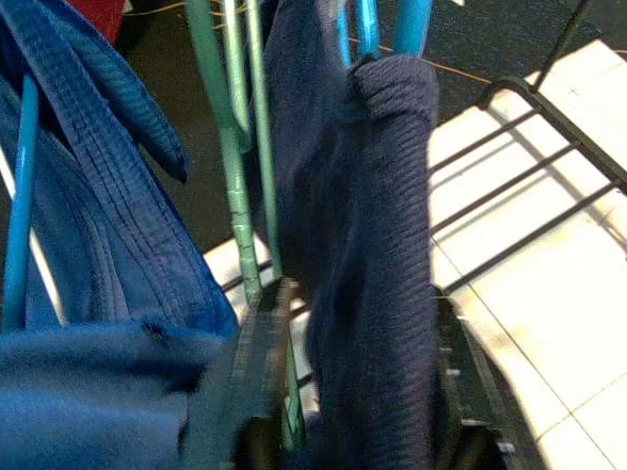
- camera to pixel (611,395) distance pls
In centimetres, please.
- 76.1 cm.
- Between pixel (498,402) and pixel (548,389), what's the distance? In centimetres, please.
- 84.0 cm.
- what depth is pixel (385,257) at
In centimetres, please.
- 6.8 cm.
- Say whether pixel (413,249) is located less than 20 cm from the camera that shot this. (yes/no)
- Yes.
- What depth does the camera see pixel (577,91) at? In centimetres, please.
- 101.5 cm.
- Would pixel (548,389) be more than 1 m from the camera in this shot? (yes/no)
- No.
